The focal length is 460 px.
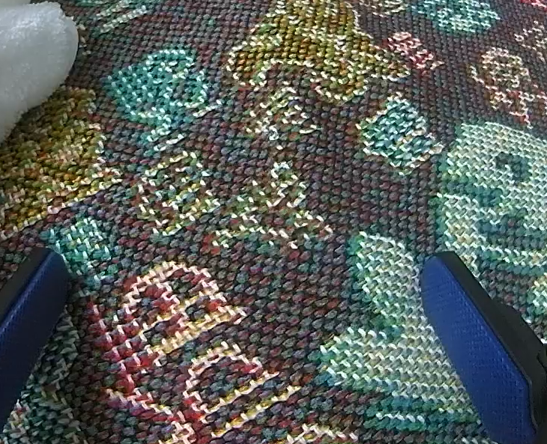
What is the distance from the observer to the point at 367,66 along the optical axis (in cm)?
14.7

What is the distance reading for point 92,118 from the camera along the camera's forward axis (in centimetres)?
13.7

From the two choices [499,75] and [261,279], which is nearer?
[261,279]

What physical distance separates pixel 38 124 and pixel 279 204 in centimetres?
8.2

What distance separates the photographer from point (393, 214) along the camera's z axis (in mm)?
127

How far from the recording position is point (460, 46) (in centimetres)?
16.2

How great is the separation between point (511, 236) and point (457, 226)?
1.8cm

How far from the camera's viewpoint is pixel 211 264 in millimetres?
120

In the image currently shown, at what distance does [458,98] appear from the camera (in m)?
0.148

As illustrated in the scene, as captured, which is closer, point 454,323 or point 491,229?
point 454,323

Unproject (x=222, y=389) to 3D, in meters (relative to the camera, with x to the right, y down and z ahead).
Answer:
(-0.011, 0.041, 0.106)

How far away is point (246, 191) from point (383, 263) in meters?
0.042

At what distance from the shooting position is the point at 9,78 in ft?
0.355

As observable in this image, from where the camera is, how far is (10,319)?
80mm

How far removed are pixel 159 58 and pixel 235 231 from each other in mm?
70

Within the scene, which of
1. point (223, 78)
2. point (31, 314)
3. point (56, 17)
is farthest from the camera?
point (223, 78)

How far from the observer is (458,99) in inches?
5.84

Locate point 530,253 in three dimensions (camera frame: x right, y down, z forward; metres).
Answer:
(0.076, 0.013, 0.123)

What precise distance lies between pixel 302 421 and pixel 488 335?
4.7 centimetres

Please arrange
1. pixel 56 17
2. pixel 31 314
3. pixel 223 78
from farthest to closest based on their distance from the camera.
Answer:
pixel 223 78 > pixel 56 17 > pixel 31 314

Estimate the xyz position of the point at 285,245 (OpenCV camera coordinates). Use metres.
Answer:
(0.003, 0.006, 0.122)

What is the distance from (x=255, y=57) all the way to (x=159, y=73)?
0.108ft
